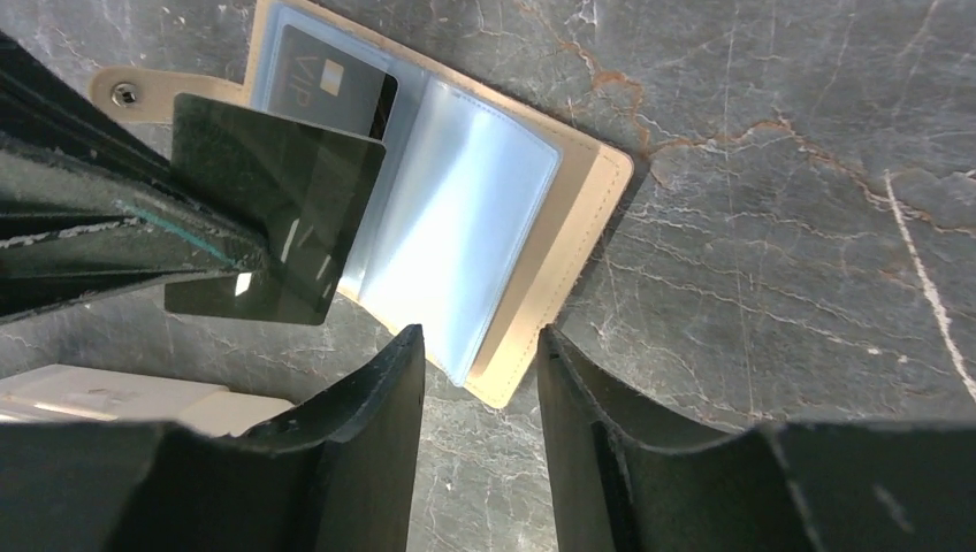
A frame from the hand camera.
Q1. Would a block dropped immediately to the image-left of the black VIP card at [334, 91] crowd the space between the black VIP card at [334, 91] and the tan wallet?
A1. No

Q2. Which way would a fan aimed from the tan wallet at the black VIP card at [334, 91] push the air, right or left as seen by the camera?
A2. Left

